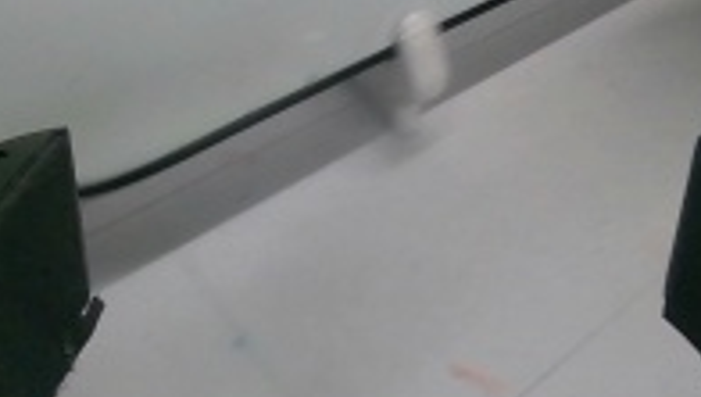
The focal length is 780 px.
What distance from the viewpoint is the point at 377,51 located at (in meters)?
0.20

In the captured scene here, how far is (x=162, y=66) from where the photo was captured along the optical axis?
0.16 meters

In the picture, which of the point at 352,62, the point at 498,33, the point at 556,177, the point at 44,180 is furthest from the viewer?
the point at 498,33

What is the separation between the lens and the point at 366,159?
0.22m

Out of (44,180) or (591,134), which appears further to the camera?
(591,134)

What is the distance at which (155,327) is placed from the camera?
175 millimetres

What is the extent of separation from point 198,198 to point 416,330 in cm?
6.4

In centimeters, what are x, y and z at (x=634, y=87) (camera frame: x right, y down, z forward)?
(9.5, -3.7, 26.3)

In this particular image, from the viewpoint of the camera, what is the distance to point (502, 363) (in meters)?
0.19

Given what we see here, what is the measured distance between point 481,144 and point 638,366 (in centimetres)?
7.6

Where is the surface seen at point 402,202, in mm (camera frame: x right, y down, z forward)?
(14, 1, 212)

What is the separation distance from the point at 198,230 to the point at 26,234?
0.10 meters

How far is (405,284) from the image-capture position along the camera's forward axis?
19.8cm

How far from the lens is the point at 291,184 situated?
8.14 inches

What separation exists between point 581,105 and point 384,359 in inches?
4.56

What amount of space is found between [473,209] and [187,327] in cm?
8.6

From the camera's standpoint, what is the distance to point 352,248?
0.20 meters

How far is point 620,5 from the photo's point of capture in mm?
286

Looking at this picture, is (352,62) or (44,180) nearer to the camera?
(44,180)

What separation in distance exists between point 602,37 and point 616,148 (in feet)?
0.16

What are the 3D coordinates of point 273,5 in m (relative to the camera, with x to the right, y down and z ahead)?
(-0.018, -0.044, 0.179)

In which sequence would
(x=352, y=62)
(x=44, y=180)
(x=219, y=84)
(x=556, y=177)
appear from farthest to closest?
(x=556, y=177)
(x=352, y=62)
(x=219, y=84)
(x=44, y=180)

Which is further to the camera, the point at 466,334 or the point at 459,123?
the point at 459,123
